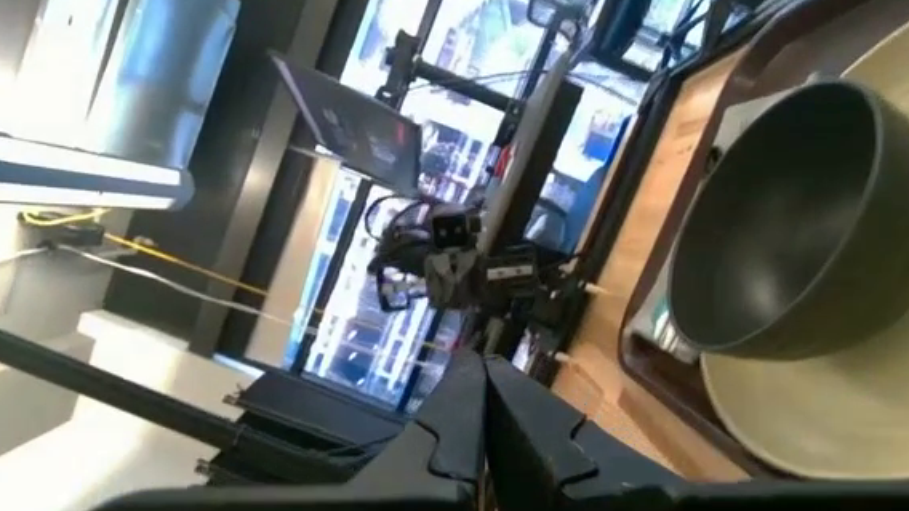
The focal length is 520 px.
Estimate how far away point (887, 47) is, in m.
0.291
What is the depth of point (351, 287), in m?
3.754
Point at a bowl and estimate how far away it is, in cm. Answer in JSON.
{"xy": [783, 221], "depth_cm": 30.8}
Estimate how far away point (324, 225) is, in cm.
363.5
